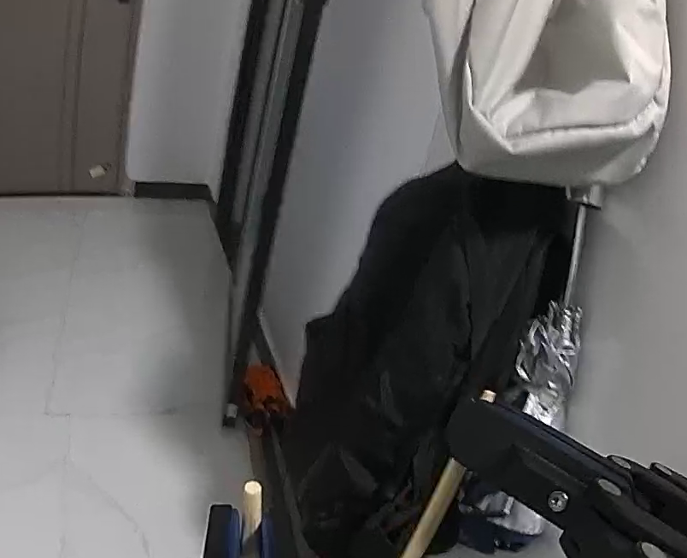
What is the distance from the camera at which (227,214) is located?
6.860 ft

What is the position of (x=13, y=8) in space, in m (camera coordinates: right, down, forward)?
(-1.234, -1.206, 1.650)

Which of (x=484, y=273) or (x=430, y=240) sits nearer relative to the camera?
(x=484, y=273)

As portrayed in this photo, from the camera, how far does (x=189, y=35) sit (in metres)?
1.989

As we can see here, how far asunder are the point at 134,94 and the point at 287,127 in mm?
1542

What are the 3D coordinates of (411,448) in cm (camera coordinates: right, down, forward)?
(6.1, 14.3, 43.8)

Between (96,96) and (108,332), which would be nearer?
(108,332)

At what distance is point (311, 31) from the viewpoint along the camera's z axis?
2.462 ft

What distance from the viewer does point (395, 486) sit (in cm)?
45.4

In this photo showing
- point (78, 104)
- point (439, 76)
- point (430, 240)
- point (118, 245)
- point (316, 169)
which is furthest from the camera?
point (78, 104)

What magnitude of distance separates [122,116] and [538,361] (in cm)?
211.9

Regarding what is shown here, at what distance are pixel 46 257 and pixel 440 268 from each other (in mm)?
1589

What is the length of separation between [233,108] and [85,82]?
2.115 feet

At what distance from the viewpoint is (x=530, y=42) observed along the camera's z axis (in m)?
0.337

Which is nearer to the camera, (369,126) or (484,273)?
(484,273)

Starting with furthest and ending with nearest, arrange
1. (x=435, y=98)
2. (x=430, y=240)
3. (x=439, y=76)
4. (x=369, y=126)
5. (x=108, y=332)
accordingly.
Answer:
(x=108, y=332)
(x=369, y=126)
(x=435, y=98)
(x=430, y=240)
(x=439, y=76)

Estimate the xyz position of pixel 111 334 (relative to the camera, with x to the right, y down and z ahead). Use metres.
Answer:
(-0.608, 0.133, 1.293)

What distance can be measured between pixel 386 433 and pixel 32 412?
2.968 ft

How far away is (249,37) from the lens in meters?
1.837

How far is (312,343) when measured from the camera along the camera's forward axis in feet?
2.186

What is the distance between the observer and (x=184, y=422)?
1.084 m

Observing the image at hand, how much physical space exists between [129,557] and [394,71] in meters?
0.907

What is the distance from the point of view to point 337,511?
0.486 m
